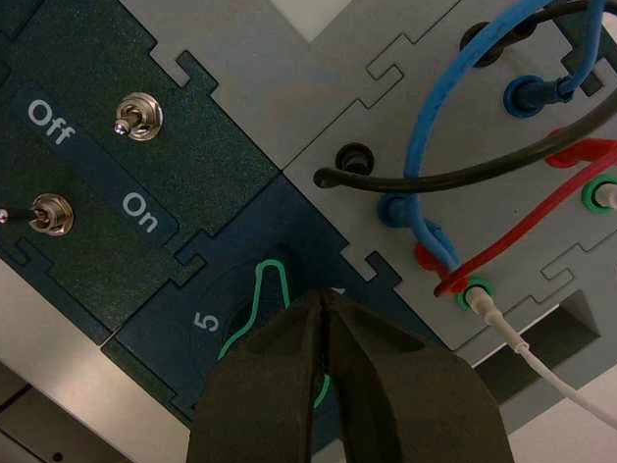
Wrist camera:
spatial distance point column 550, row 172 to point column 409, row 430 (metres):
0.12
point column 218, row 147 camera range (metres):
0.15
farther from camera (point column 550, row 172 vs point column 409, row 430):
point column 550, row 172
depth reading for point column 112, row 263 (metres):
0.16
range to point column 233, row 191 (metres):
0.15
